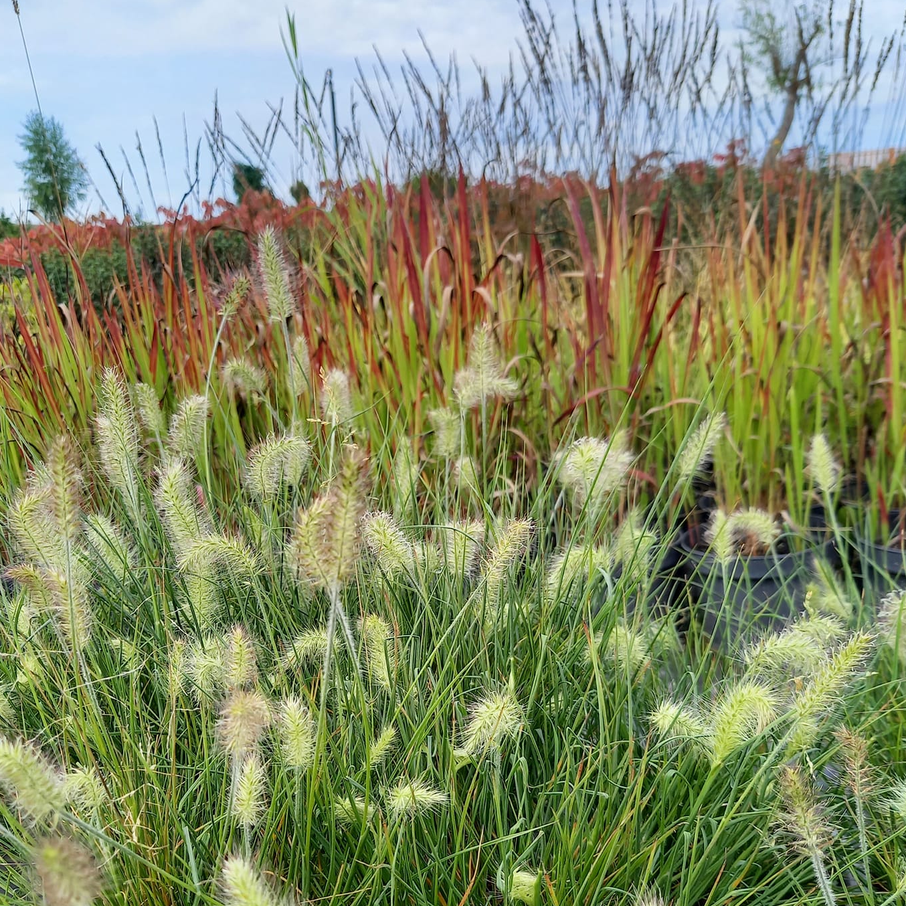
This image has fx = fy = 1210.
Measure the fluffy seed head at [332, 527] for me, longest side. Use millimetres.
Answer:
92
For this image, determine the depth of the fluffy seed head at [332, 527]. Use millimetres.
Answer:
746
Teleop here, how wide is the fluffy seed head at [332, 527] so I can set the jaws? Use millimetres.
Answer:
40
